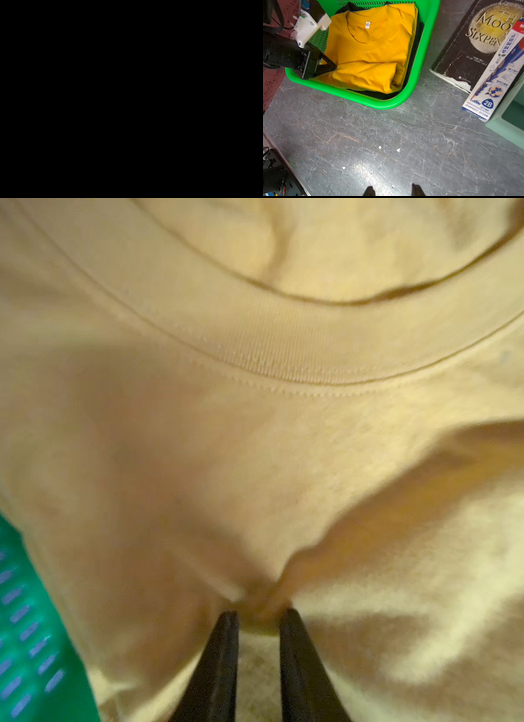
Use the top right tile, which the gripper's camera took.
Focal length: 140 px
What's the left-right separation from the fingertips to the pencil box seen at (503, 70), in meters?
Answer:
right by 0.202
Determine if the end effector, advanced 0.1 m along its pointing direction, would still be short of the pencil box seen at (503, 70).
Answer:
Yes.
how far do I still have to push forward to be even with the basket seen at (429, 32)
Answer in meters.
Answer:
0.237
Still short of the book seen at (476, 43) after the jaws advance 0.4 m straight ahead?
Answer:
No.
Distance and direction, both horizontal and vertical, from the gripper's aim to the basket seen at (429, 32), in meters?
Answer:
right by 0.068, up by 0.095
